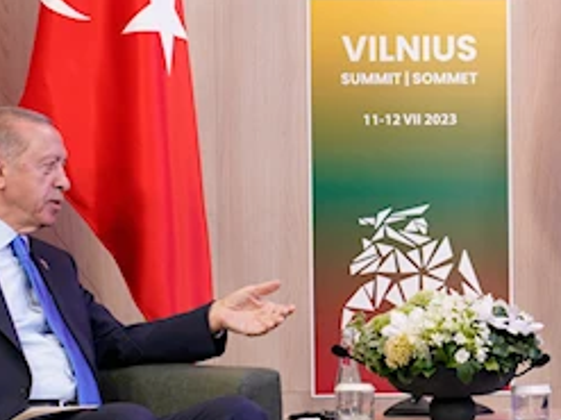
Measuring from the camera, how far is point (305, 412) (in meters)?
5.22

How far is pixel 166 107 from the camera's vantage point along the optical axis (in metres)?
5.02

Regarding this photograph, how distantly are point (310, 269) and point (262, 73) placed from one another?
0.60 metres

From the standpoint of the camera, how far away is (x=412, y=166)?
543cm

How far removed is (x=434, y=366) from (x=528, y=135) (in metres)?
1.23

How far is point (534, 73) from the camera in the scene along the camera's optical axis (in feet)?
17.8

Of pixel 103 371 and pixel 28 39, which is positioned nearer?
pixel 103 371

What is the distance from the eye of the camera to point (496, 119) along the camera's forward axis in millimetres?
5438

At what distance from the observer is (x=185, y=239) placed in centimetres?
496

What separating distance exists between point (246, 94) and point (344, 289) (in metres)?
0.65

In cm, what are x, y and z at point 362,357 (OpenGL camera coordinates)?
(20, -37, -453)

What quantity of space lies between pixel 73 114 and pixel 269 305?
86 cm

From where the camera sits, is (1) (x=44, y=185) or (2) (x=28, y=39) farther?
(2) (x=28, y=39)

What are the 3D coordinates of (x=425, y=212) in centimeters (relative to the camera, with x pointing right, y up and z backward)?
(43, -1, -543)

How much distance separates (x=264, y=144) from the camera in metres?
5.44

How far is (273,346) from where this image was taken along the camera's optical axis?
544cm

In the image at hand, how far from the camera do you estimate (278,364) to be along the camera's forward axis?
214 inches

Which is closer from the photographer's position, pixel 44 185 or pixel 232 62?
pixel 44 185

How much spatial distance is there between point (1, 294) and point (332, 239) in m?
1.34

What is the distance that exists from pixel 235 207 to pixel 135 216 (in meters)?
0.55

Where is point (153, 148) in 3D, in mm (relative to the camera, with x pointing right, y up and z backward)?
(-342, 165, -4960)
